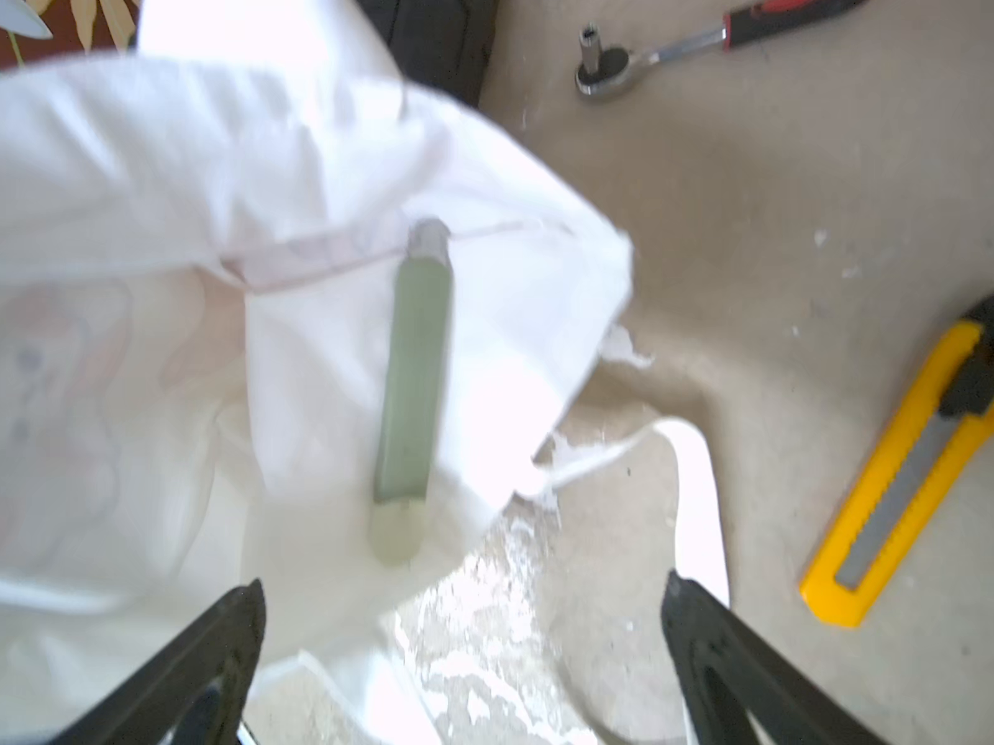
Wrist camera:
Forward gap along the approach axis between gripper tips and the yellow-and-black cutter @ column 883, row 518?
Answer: 0.079 m
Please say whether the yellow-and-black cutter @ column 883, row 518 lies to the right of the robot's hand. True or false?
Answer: true
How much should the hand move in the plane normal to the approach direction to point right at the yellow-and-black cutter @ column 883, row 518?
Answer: right: 0.188 m and down: 0.051 m
